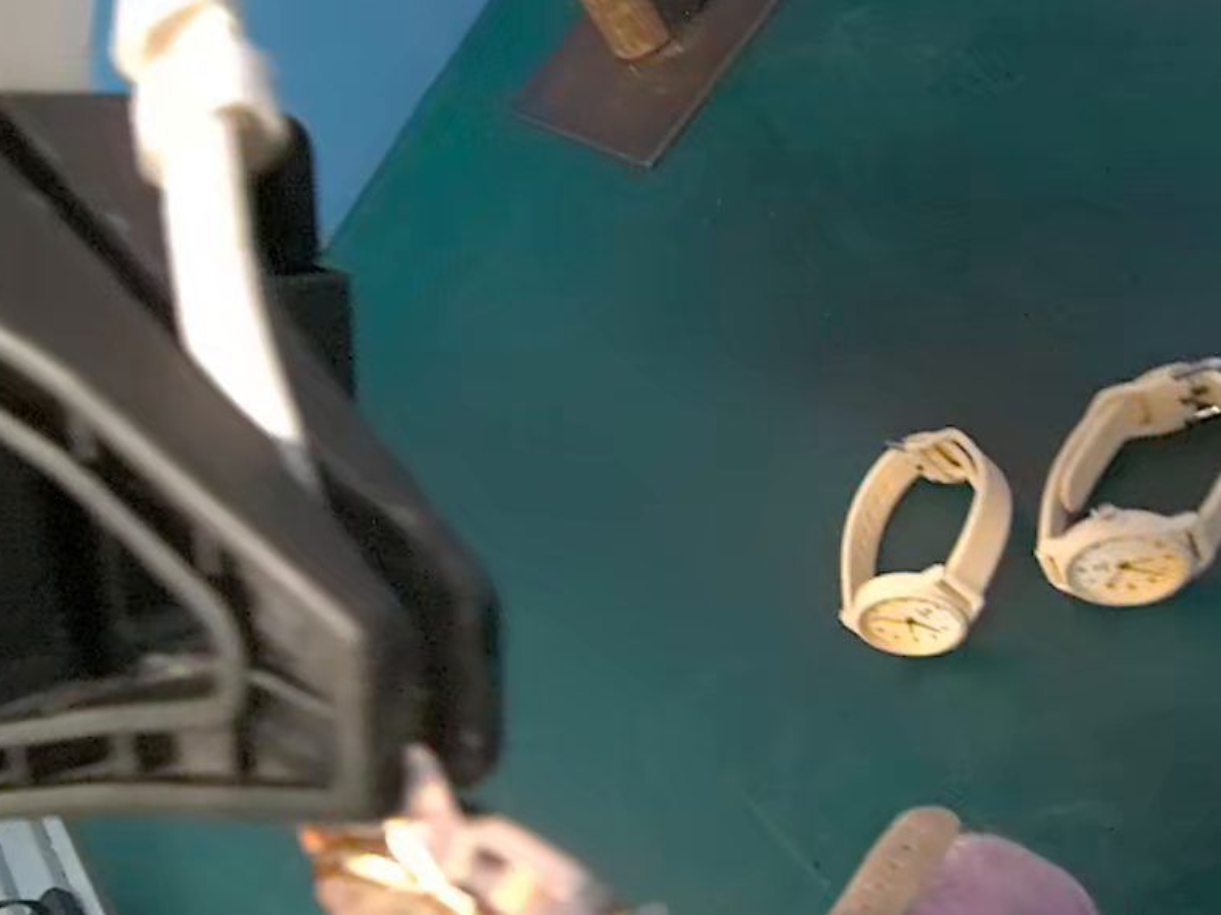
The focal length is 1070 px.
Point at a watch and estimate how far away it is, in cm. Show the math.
Position in the image: (1121, 554)
Endpoints: (1094, 602), (1206, 359)
Size in the image = √((1206 − 1094)² + (602 − 359)²) = 268 px
Real size ≈ 7.5 cm
Depth = focal length × real size / size in the image = 1070 × 7.5 / 268 = 29.9 cm
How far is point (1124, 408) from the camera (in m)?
0.315
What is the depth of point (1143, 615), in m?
0.303
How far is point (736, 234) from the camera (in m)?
0.477
